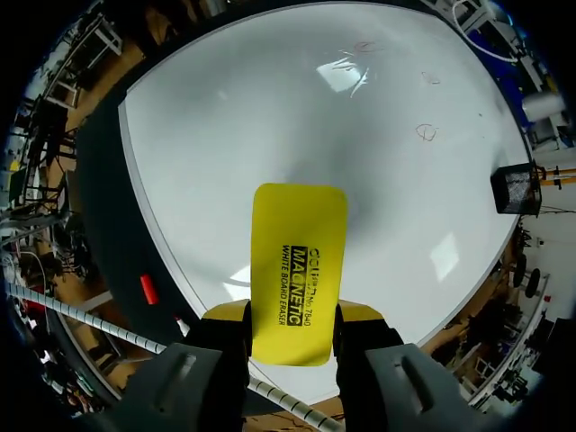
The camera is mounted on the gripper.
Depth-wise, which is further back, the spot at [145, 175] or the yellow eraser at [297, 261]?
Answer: The spot at [145, 175], I'd say.
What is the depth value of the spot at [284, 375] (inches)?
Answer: That's 7.3 in.
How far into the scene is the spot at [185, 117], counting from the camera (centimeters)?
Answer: Depth: 17.3 cm.
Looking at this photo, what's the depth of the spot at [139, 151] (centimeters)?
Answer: Maybe 17.2 cm.
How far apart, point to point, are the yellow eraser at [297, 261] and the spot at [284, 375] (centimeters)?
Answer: Roughly 20.8 cm in a straight line.
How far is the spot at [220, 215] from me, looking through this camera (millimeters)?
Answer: I'd estimate 177 mm.
